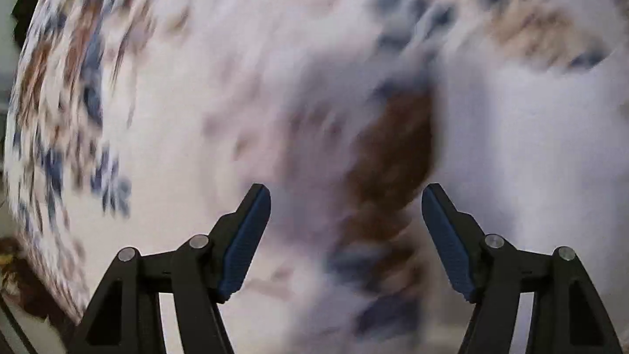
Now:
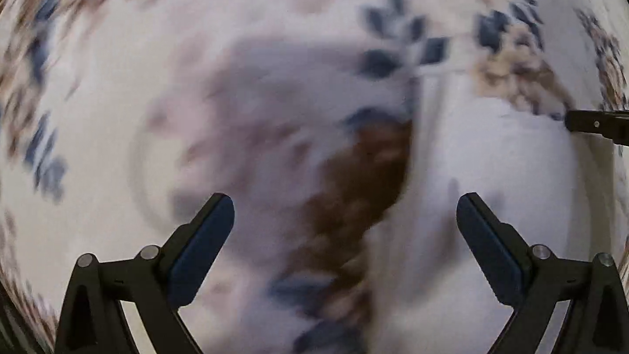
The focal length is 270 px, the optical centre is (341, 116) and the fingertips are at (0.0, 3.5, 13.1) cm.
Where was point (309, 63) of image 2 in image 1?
[328, 55]
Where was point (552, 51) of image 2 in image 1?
out of view
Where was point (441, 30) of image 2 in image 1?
[443, 3]
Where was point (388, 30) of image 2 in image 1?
[393, 14]
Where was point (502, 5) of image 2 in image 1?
out of view
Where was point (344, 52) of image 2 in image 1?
[357, 40]
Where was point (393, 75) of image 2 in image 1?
[405, 51]
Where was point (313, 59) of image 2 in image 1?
[331, 51]
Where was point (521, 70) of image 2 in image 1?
[533, 22]
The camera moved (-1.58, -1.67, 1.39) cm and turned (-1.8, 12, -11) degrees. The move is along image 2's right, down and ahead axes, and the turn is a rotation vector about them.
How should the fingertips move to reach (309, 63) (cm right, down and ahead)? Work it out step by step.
Same point in image 1: (328, 55)
Lens distortion: small
Without the rotation = (328, 55) rotated by (1.8, -12, 11) degrees = (283, 37)
Shift in x = 283 - 309 = -26 px
Pixels from centre = 283 - 341 = -58 px
Depth = (focal length * move right - pixels from centre * move ahead) / shift = (270 * (-1.58) - (-58) * 1.39) / (-26) = (-426.6 - (-80.62)) / (-26) = -345.98 / (-26) = 13.3 cm
Right of the camera = (x - centre x) * depth / focal length = (309 - 341) * 13.3 / 270 = -1.6 cm
Down from the camera = (y - centre y) * depth / focal length = (63 - 116) * 13.3 / 270 = -2.6 cm
Offset = (right, down, depth) - fingertips = (-1.6, -2.6, 13.3) - (0.0, 3.5, 13.1) = (-1.6, -6.1, 0.2) cm
If I closed now, would that point be between the fingertips? no
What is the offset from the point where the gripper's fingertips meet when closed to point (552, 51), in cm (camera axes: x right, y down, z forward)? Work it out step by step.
Same point in image 1: out of view, so can't triangulate
Estimated depth: about 18.3 cm
Right of the camera: about 19.0 cm
Down from the camera: about -5.9 cm
Offset = (right, down, depth) - fingertips = (19.0, -5.9, 18.3) - (0.0, 3.5, 13.1) = (19.0, -9.4, 5.2) cm
If I closed now, would that point be between the fingertips? no
